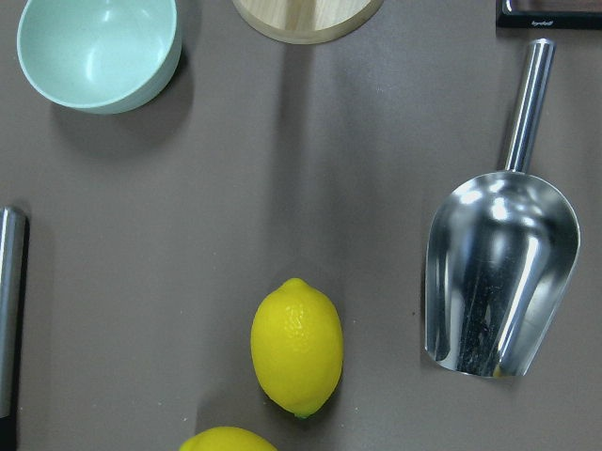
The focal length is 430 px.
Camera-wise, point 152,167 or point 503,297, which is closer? Point 503,297
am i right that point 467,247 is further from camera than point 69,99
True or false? False
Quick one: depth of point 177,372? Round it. Approx. 35 centimetres
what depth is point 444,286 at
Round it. Approx. 32 centimetres
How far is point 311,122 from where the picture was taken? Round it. Approx. 37 centimetres
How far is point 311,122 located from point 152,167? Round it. Approx. 14 centimetres
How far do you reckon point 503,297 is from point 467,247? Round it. Approx. 4 centimetres
